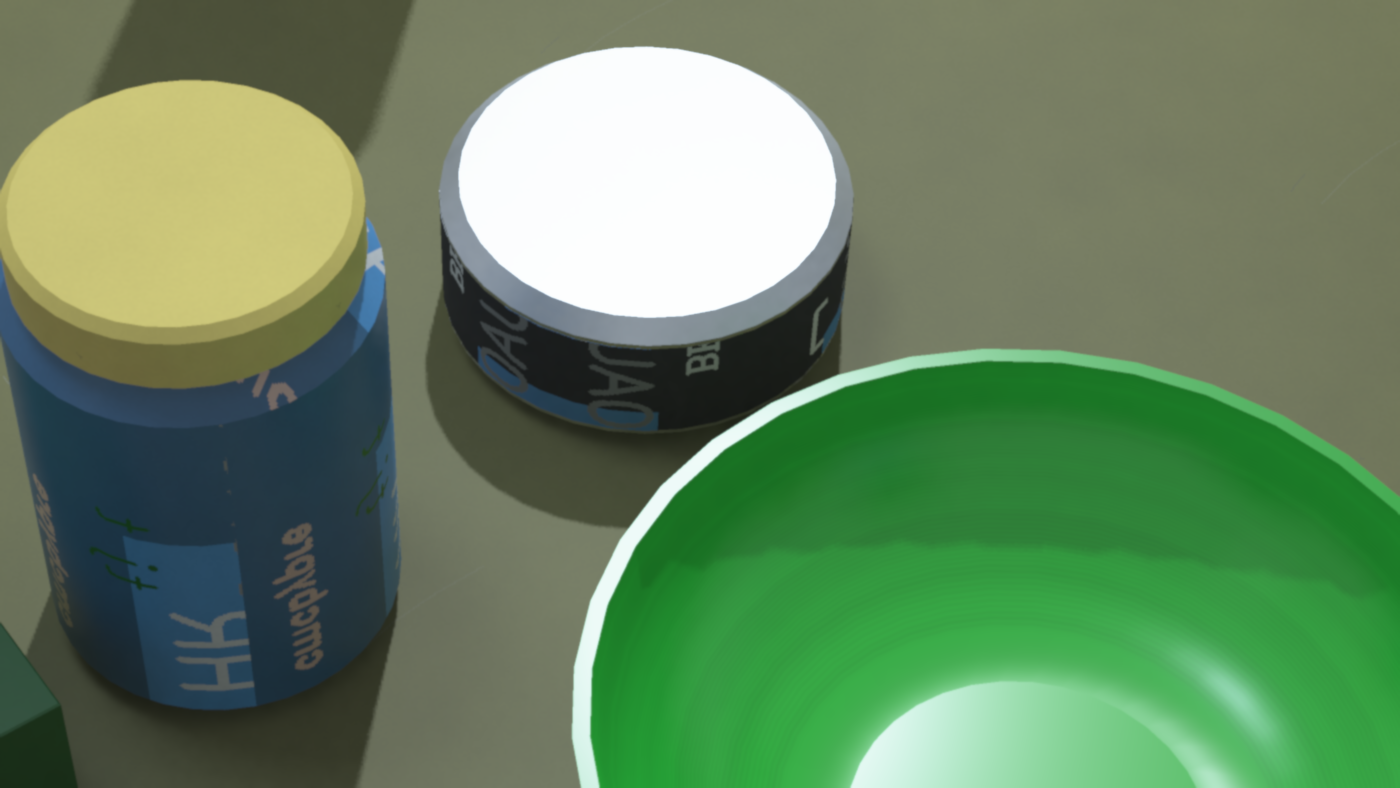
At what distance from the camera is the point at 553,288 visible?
2.005 ft

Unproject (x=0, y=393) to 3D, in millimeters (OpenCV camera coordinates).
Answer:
(-143, 0, 634)

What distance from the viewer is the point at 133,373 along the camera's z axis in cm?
51.0

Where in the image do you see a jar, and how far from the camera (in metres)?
(203,390), 0.515 metres

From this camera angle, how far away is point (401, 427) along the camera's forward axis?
0.63 meters

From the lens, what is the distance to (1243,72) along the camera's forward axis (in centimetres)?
71.0

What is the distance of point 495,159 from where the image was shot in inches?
24.94

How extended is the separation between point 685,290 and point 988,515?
0.07m

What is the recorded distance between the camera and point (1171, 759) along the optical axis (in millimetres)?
581

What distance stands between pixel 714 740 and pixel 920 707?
4.3 centimetres

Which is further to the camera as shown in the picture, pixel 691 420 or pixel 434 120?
pixel 434 120

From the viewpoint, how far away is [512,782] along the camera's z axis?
0.58 meters

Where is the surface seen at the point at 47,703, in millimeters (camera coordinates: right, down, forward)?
(-114, 54, 540)

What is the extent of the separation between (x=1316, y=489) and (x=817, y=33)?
0.611ft

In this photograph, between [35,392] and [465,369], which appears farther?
[465,369]

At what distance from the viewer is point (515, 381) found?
62.9cm

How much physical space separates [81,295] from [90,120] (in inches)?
1.61

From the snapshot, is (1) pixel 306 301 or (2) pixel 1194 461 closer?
(1) pixel 306 301
